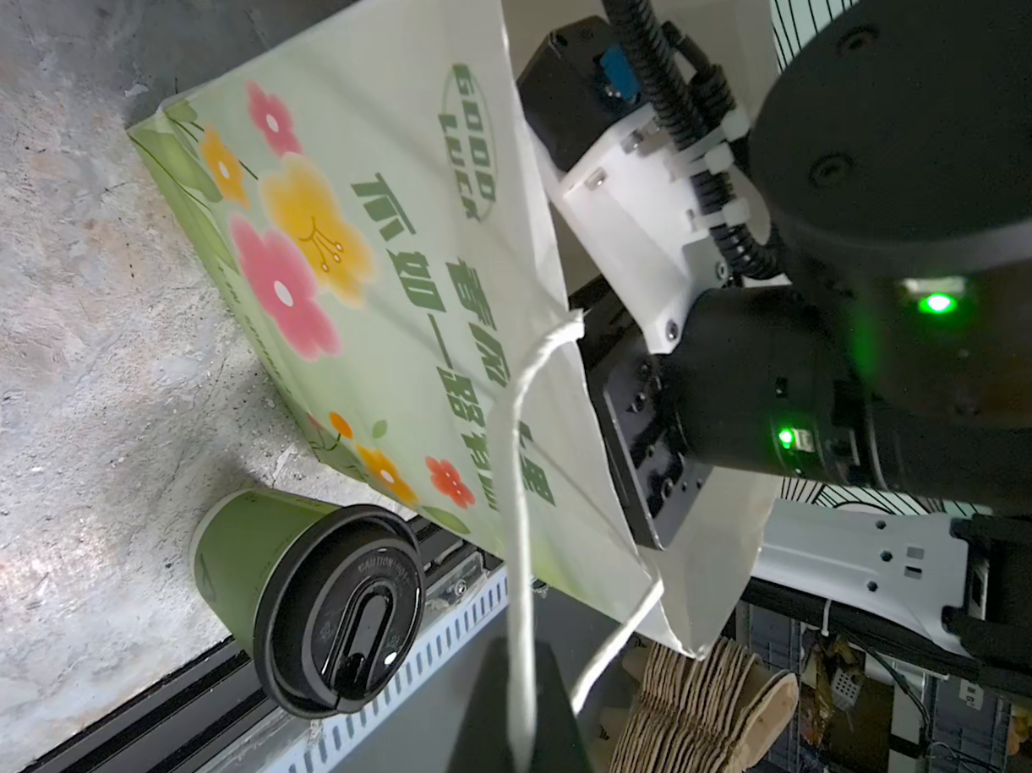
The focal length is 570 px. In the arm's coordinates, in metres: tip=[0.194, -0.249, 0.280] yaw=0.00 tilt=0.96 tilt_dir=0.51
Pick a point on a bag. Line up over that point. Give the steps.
Bag: pixel (344, 170)
Going straight down, the gripper lands at: (58, 428)
Error right in the image ≈ 0.027 m
Error up in the image ≈ 0.091 m
Image right, in the arm's axes = (cos(yaw), sin(yaw)) = (cos(0.00), sin(0.00)) = (1.000, 0.000)
Image up, in the arm's axes = (-sin(yaw), cos(yaw)) = (0.000, 1.000)
Move = error right * image right + error up * image up = 0.027 * (1.000, 0.000) + 0.091 * (0.000, 1.000) = (0.027, 0.091) m
Target = tip + move = (0.194, -0.249) + (0.027, 0.091) = (0.221, -0.158) m
Distance to move = sqrt(0.027^2 + 0.091^2) = 0.095 m
Already lined up (within 0.02 m)? 0.095 >= 0.02, so no
